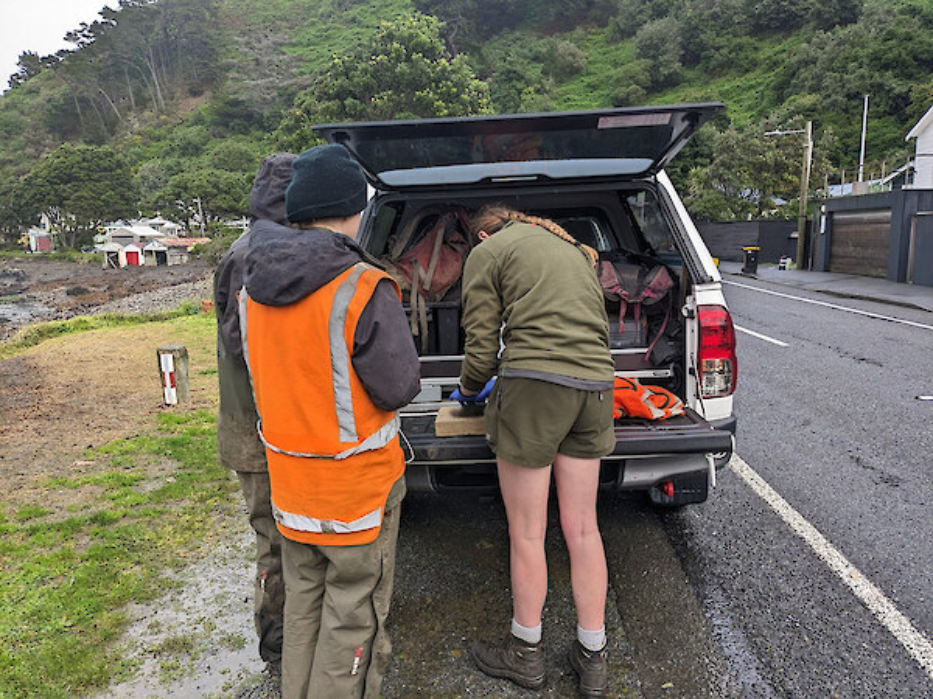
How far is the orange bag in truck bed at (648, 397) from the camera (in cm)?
308.8
